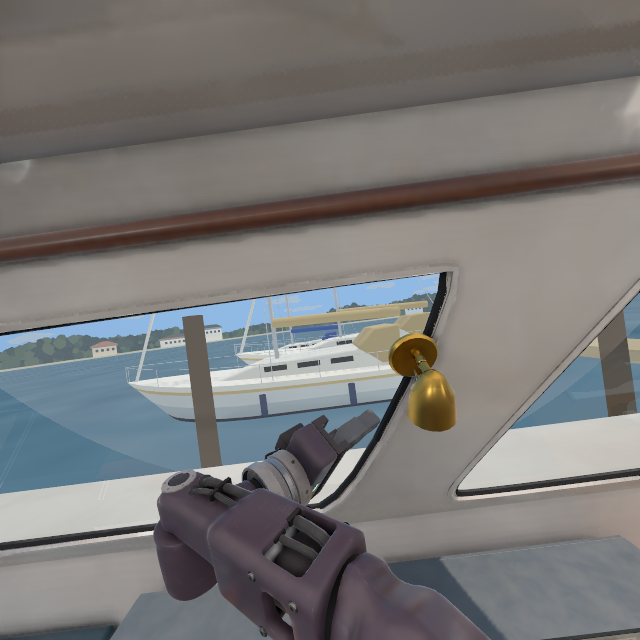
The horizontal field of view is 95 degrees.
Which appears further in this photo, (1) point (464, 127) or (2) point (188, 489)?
(1) point (464, 127)

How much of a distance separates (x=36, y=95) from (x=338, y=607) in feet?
1.493

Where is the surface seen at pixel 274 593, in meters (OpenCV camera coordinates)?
(-0.023, 0.136, 0.145)

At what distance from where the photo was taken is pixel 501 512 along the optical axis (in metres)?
0.699

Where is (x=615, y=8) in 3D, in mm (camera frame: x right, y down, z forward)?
(263, -277, 258)

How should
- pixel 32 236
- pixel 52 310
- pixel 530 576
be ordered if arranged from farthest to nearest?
pixel 530 576 > pixel 52 310 > pixel 32 236

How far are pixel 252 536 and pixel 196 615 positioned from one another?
26.01 inches

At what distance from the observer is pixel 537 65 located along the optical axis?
0.307 metres

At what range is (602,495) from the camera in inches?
27.42

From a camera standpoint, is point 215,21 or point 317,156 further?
point 317,156

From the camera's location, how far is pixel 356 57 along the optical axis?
0.272 metres

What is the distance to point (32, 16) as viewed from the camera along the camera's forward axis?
0.689 feet

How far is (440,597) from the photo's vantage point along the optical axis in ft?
0.470

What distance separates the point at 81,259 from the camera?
399 mm

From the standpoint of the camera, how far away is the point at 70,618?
0.708m

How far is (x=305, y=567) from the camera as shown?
6.12 inches

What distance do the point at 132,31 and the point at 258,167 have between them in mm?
155

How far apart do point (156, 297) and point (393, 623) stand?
0.441 metres

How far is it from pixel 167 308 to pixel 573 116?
58.8 cm

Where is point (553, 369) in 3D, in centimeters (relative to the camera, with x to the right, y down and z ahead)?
(42.1, 8.9, 52.4)

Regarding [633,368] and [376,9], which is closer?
[376,9]

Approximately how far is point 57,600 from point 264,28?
119.4 cm

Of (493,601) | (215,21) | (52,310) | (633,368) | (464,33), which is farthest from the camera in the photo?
(633,368)
